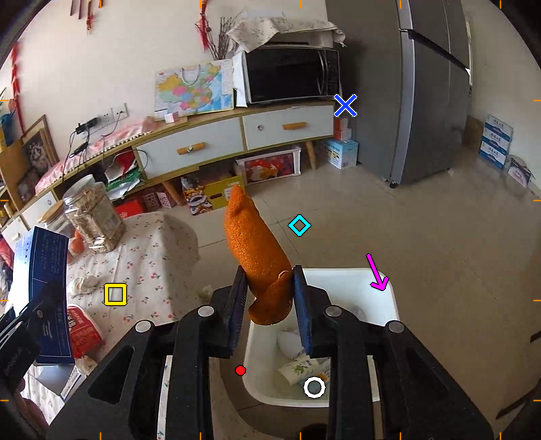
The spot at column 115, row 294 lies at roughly 25.6 cm from the camera.
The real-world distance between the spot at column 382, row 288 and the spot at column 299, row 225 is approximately 52.2 cm.
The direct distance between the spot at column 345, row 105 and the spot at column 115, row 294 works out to 128.8 cm.
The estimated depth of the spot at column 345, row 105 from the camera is 101.2 cm.
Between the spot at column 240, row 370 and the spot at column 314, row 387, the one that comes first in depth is the spot at column 314, row 387.
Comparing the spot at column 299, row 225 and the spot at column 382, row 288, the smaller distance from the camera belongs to the spot at column 382, row 288.
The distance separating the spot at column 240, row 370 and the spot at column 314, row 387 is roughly 19.0 cm.
